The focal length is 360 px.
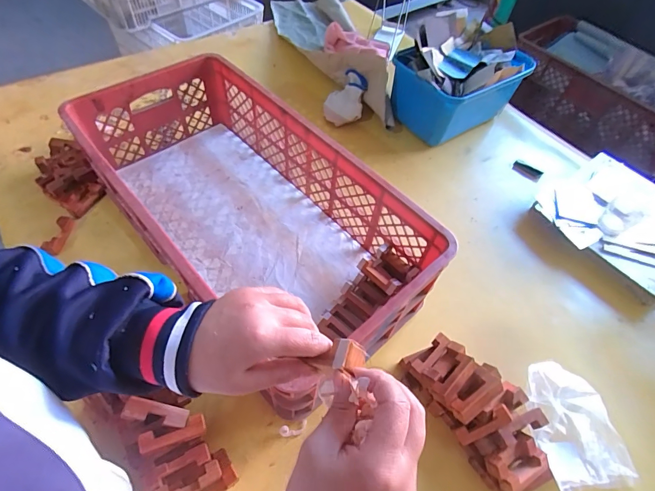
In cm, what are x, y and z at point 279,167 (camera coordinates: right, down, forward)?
(-10.5, -17.0, 79.6)

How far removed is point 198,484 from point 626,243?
0.848m

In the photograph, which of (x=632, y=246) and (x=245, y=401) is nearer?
(x=245, y=401)

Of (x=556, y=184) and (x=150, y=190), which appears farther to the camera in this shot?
(x=556, y=184)

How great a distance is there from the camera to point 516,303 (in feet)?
2.285

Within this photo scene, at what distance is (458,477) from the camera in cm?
51.4

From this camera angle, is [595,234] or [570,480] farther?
[595,234]

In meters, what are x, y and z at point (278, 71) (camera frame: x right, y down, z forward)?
(-0.138, -0.493, 1.033)

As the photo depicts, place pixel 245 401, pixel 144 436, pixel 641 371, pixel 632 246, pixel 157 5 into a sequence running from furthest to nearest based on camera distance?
pixel 157 5 → pixel 632 246 → pixel 641 371 → pixel 245 401 → pixel 144 436

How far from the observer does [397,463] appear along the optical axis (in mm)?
204

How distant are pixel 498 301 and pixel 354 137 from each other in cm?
50.3

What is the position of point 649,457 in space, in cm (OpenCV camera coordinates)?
(48.1, 31.7, 54.4)

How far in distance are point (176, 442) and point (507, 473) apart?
1.421ft

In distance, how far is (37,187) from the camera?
748 mm

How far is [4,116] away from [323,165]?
78.0 cm

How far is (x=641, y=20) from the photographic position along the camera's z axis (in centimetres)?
125.2

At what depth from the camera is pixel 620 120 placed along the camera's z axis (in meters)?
1.139

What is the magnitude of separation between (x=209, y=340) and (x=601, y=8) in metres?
1.749

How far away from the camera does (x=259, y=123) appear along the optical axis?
2.488 feet

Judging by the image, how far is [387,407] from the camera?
0.217 meters

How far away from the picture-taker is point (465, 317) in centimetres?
69.1

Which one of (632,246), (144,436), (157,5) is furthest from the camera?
(157,5)

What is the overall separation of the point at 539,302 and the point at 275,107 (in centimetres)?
62.0
